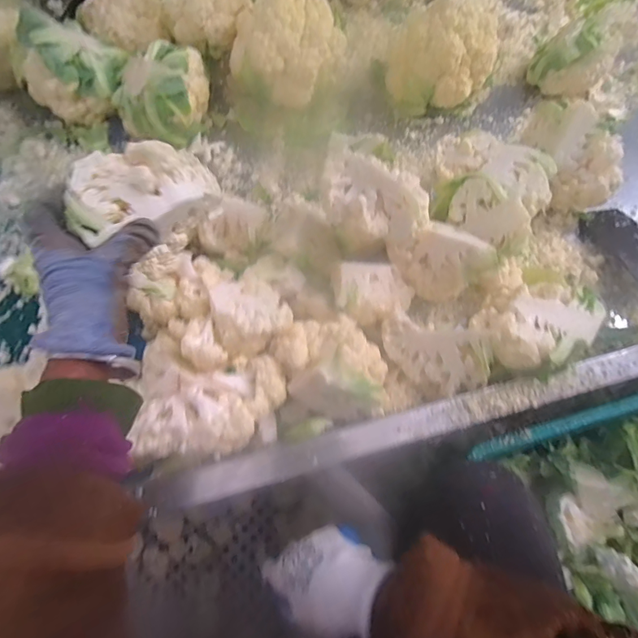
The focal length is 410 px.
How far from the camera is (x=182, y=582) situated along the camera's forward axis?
2.235 ft

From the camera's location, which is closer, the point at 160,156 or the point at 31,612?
the point at 31,612

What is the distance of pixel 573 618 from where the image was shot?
300 millimetres

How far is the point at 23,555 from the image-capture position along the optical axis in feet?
0.750

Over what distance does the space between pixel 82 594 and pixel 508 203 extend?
54.6 centimetres

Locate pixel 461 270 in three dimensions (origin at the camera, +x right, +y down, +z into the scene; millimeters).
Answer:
(169, -57, 490)

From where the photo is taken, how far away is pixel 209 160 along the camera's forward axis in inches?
26.57

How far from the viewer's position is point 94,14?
2.279 feet

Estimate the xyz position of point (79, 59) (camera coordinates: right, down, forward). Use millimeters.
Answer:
(-364, -396, 625)

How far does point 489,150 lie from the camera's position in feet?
1.925

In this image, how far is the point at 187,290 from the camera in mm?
501

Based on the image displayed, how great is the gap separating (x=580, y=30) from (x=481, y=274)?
0.531 meters

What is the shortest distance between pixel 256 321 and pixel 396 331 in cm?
16.3

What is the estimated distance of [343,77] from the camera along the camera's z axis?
2.560 feet

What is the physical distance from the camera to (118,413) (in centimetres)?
31.4

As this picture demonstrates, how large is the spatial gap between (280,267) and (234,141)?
1.023 ft

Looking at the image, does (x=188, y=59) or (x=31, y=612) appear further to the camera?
(x=188, y=59)

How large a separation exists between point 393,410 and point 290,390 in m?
0.118

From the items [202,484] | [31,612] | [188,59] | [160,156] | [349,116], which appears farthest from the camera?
[349,116]

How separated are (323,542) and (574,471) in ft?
1.536

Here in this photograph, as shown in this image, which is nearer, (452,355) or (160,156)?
(160,156)

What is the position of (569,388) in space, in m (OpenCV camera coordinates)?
(0.277, 0.077, 0.458)

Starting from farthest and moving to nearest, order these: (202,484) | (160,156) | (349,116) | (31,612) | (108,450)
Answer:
(349,116) > (202,484) > (160,156) > (108,450) > (31,612)
